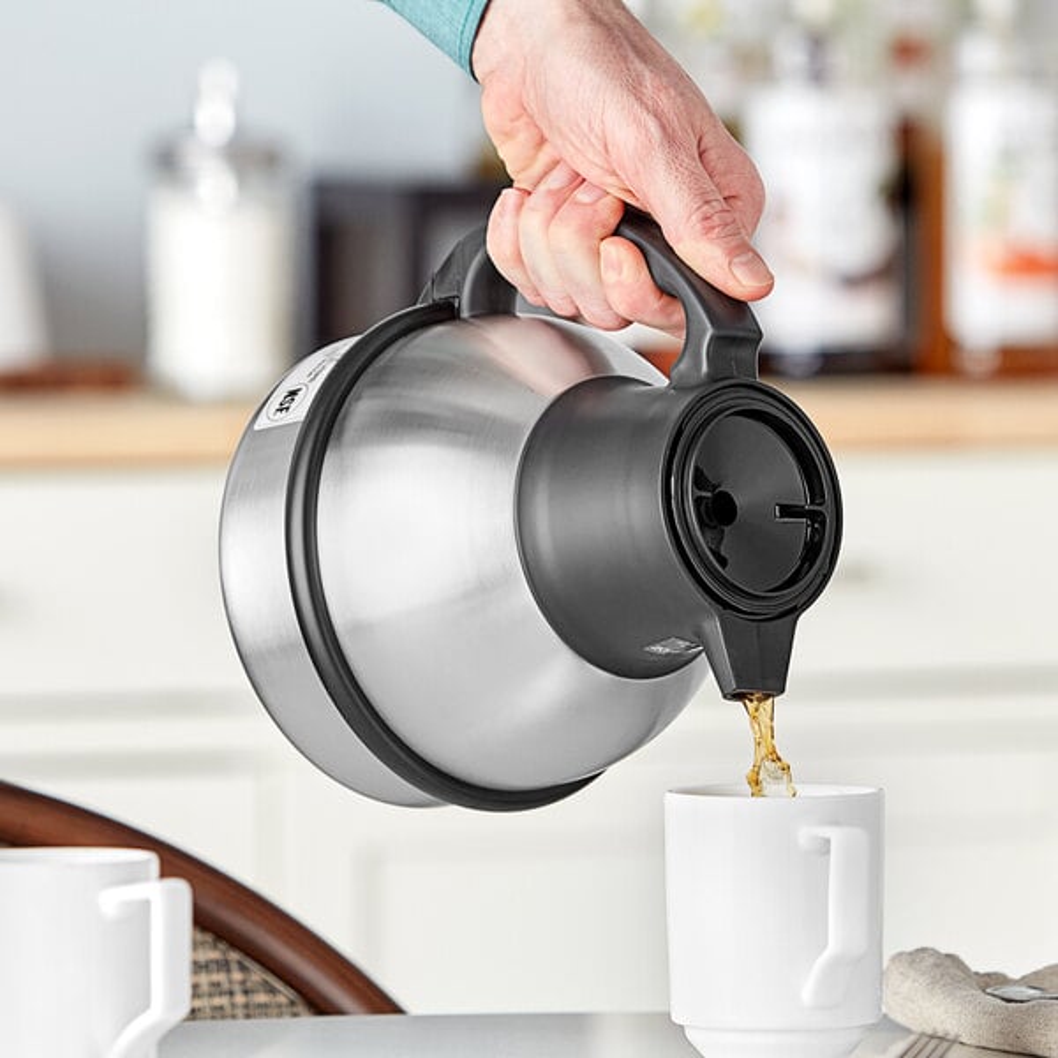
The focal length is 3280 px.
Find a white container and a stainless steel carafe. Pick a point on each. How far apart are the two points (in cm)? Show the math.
White container: at (221, 256), depth ~ 234.4 cm
Stainless steel carafe: at (517, 538), depth ~ 106.8 cm
Offset in the image plane ~ 29.3 cm
Depth offset = 234.4 - 106.8 = 127.6 cm
Distance = sqrt(offset in the image plane**2 + depth offset**2) = sqrt(29.3**2 + 127.6**2) = 130.9 cm
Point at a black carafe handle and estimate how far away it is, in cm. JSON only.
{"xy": [695, 295], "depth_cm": 105.9}
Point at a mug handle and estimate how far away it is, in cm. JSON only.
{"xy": [840, 910], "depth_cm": 108.2}
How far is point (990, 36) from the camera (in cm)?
241.8
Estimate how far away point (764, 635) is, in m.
1.013
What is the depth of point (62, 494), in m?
2.119
